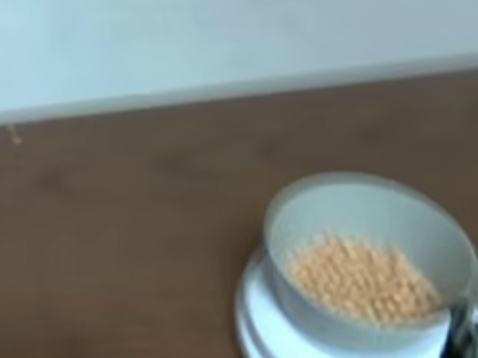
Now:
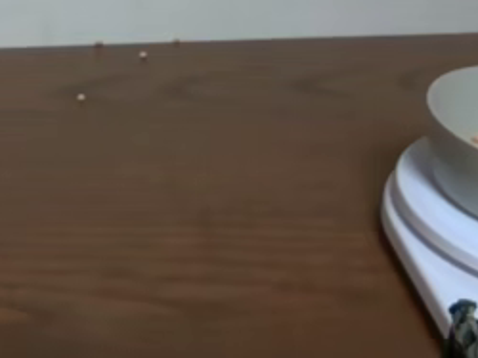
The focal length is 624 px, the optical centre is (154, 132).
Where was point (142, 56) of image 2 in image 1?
[15, 134]
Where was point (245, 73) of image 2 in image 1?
[117, 150]
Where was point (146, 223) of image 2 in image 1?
[18, 356]
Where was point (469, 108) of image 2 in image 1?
[308, 219]
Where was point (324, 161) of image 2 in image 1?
[187, 258]
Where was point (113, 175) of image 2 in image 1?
out of view
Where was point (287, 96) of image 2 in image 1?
[156, 177]
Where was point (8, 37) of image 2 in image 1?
out of view
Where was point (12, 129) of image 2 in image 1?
out of view
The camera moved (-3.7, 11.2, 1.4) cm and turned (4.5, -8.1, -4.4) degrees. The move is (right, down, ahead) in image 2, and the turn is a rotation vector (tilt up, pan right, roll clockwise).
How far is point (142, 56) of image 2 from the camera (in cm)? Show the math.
Match in image 1: (15, 134)
Lens distortion: small
With the camera's turn undone = (15, 134) rotated by (-4.5, 8.1, 4.4) degrees = (103, 175)
Parallax in y = 175 − 56 = 119 px
Pixels from centre = 175 − 132 = 43 px
Depth = (focal length × move down − pixels from centre × move ahead) ÷ parallax = (624 × 11.2 − 43 × 1.4) ÷ 119 = (6988.8 − 60.2) ÷ 119 = 6928.6 ÷ 119 = 58.2 cm
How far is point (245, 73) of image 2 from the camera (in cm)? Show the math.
Match in image 1: (117, 150)
Lens distortion: small
With the camera's turn undone = (117, 150) rotated by (-4.5, 8.1, 4.4) degrees = (202, 200)
Parallax in y = 200 − 73 = 127 px
Pixels from centre = 200 − 132 = 68 px
Depth = (focal length × move down − pixels from centre × move ahead) ÷ parallax = (624 × 11.2 − 68 × 1.4) ÷ 127 = (6988.8 − 95.2) ÷ 127 = 6893.6 ÷ 127 = 54.3 cm
